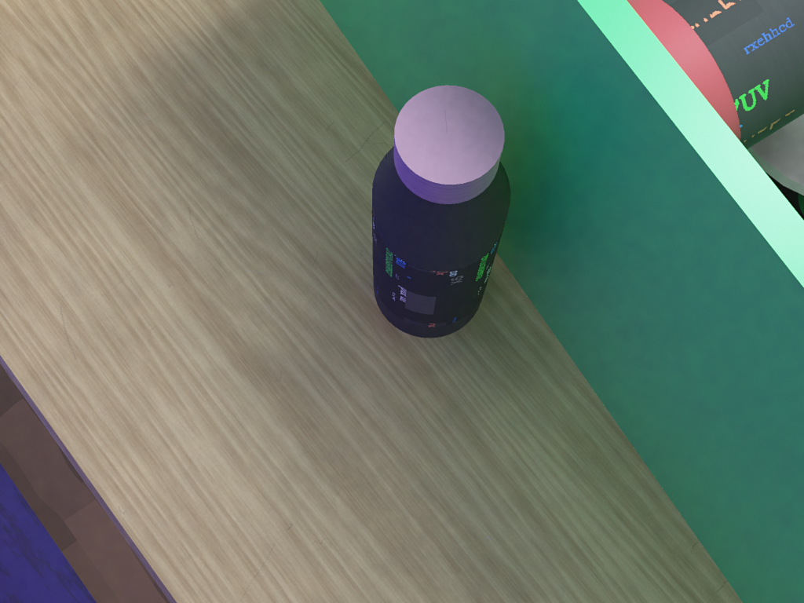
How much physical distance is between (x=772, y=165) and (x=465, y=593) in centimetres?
18.4

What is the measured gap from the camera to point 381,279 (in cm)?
36.3

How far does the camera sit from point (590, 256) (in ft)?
1.06

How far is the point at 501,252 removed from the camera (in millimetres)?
402

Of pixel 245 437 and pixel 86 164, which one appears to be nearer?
pixel 245 437

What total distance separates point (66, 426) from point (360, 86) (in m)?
0.18

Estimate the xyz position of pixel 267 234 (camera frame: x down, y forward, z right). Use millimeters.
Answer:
(-26, 407, -53)

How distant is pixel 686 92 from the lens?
0.24 m

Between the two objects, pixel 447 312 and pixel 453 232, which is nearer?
pixel 453 232

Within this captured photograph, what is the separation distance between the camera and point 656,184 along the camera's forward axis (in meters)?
0.26

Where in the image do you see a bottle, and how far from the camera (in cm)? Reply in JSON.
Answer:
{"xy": [439, 211], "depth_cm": 29.6}

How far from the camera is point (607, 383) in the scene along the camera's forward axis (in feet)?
1.22

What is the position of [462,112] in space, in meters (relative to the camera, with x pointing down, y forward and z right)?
(-0.052, 0.285, 0.017)

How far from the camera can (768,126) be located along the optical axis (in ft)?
0.99

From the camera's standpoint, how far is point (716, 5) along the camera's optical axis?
289 millimetres

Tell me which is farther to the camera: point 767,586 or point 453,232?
point 767,586

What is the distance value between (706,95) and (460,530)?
0.17m

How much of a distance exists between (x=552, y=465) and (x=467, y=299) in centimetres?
7.1
